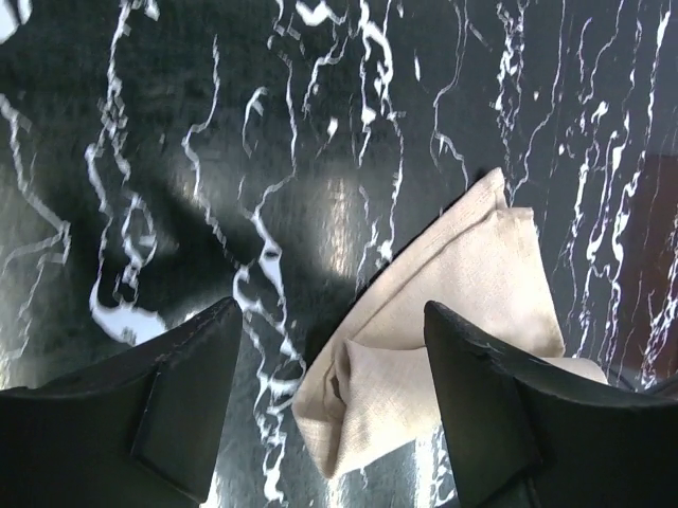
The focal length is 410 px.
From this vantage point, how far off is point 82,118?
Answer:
It's 142 millimeters away.
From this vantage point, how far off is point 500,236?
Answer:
It's 271 millimeters away.
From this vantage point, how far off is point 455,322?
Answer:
It's 122 millimeters away.
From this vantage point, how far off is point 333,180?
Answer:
It's 199 millimeters away.
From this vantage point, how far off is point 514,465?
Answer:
It's 78 millimeters away.
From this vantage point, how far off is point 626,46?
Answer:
It's 310 millimeters away.
